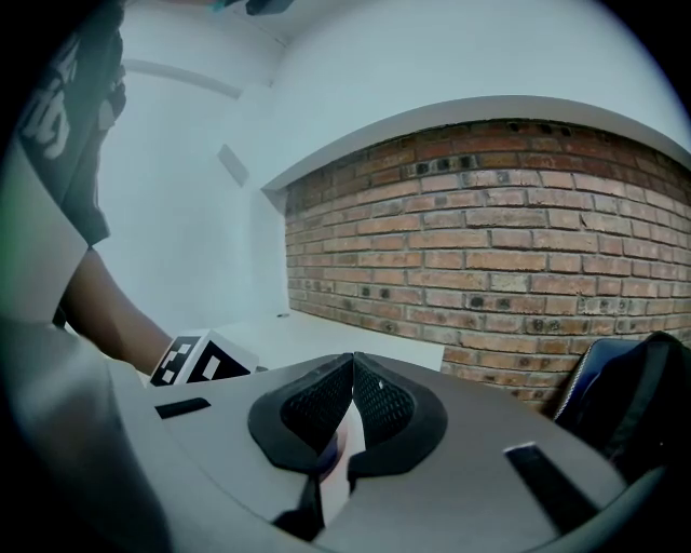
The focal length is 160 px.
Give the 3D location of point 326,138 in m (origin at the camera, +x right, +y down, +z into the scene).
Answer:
(-0.083, -0.466, 0.461)

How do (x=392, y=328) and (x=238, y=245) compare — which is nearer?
(x=392, y=328)

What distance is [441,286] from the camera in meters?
0.453

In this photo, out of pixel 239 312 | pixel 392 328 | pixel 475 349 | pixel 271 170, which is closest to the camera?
pixel 475 349

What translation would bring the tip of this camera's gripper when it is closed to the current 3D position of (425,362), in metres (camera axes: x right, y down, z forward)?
(0.206, 0.178, 0.277)

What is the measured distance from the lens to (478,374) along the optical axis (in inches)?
15.33

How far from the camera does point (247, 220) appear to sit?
2.388 ft

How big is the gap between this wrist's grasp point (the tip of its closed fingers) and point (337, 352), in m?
0.399

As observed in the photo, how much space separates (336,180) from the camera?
63.7cm

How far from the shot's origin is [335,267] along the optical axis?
67.8cm

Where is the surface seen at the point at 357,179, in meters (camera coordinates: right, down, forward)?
(0.027, -0.368, 0.579)

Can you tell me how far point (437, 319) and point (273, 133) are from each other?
1.135 m

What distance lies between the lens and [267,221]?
79.7 cm

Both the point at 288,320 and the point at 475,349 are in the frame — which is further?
the point at 288,320

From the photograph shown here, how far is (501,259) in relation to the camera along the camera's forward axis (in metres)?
0.350

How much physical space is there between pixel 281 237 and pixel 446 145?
85.4 cm

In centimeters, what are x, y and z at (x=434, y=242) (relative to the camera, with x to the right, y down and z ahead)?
(24.9, -9.8, 45.3)

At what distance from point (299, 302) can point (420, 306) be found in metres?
0.607

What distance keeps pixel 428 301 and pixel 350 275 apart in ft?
0.984

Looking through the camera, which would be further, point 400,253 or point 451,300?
point 400,253

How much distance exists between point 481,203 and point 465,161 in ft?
0.451

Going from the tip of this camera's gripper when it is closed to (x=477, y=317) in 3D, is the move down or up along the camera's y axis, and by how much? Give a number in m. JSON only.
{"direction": "down", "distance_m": 0.067}

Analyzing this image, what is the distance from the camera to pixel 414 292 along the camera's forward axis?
0.502 m

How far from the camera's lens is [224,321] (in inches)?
26.39

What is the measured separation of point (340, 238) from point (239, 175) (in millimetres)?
644

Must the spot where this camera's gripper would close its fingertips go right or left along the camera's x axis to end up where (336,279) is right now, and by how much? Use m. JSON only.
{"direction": "left", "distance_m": 0.054}

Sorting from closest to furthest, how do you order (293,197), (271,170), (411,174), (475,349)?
(475,349) → (411,174) → (271,170) → (293,197)
